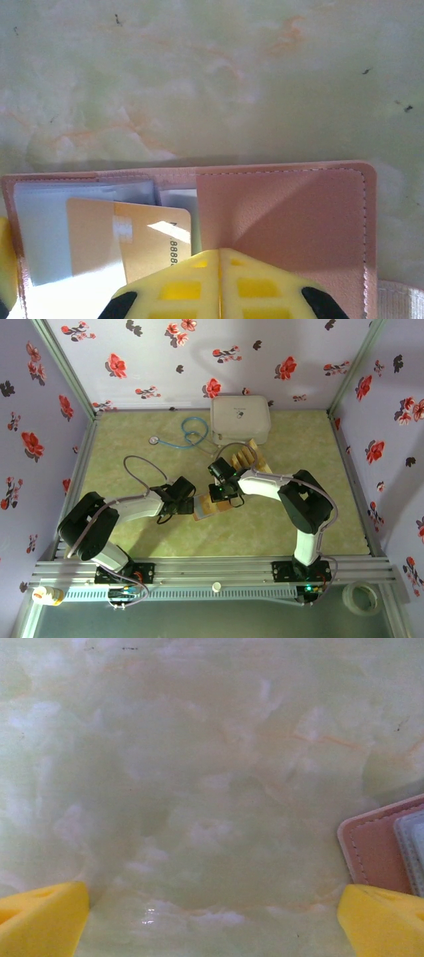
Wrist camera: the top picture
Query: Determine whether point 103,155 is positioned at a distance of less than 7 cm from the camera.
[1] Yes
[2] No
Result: [2]
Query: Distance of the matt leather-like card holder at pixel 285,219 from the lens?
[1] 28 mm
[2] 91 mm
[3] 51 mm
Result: [2]
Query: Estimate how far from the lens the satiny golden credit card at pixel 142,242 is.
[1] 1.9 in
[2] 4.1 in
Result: [2]
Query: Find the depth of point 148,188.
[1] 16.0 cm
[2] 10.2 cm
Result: [2]
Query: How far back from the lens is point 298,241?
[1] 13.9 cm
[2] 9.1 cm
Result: [2]
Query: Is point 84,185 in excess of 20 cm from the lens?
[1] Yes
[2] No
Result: [2]
